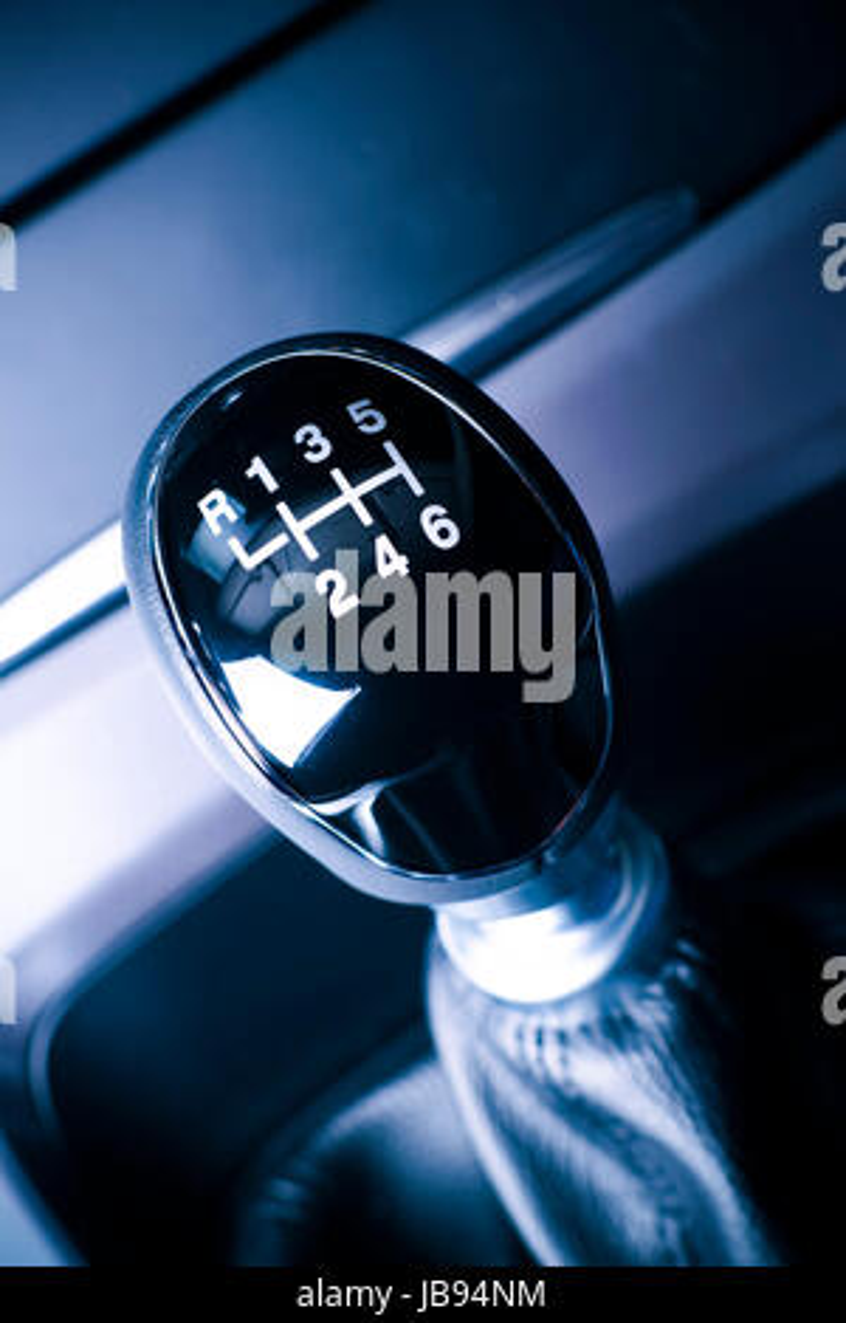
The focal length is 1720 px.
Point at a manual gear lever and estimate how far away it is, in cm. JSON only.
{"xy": [449, 760], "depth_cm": 24.5}
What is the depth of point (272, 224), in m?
0.328
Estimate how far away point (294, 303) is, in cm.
32.2
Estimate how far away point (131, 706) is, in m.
0.292
